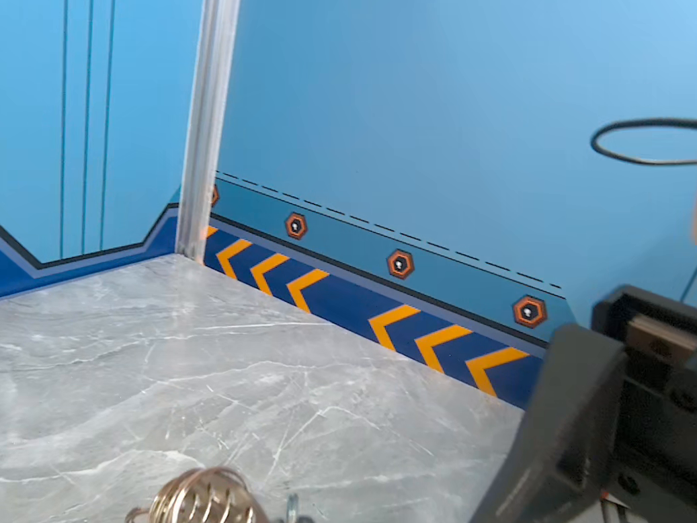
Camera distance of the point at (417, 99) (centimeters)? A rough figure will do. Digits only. 69
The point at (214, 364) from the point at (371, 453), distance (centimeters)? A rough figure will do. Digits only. 21
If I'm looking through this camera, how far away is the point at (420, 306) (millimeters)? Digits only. 740
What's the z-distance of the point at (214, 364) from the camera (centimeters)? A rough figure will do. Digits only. 53
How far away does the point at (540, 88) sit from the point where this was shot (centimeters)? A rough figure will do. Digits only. 64
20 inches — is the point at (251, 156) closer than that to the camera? no
